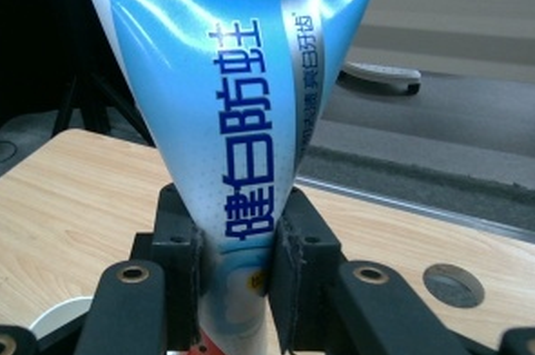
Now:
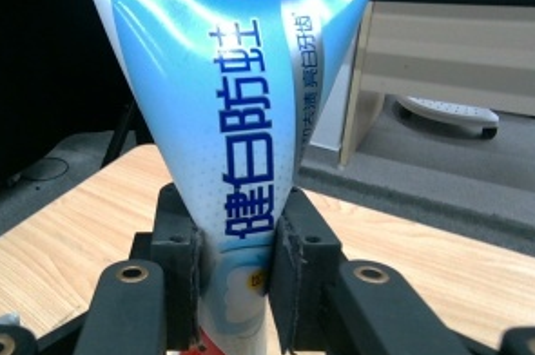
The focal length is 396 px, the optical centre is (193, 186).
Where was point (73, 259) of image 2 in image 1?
[2, 240]
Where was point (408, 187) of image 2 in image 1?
[340, 145]
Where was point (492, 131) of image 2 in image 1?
[415, 87]
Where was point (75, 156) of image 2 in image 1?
[23, 138]
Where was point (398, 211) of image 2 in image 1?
[330, 168]
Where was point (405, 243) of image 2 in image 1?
hidden
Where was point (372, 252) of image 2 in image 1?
hidden
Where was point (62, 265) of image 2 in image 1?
out of view
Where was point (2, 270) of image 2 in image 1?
out of view
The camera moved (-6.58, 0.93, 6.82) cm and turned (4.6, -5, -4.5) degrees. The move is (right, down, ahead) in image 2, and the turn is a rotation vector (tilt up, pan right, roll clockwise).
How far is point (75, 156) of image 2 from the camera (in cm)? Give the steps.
In image 1: (23, 138)
Lens distortion: small
Without the rotation = (23, 138) rotated by (-4.6, 5, 4.5) degrees = (66, 160)
Disparity in x = 66 - 75 = -9 px, too small to triangulate
Depth by eye ~ 183.6 cm
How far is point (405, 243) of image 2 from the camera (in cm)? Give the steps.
In image 1: hidden, so can't triangulate
Depth by eye ~ 38.1 cm
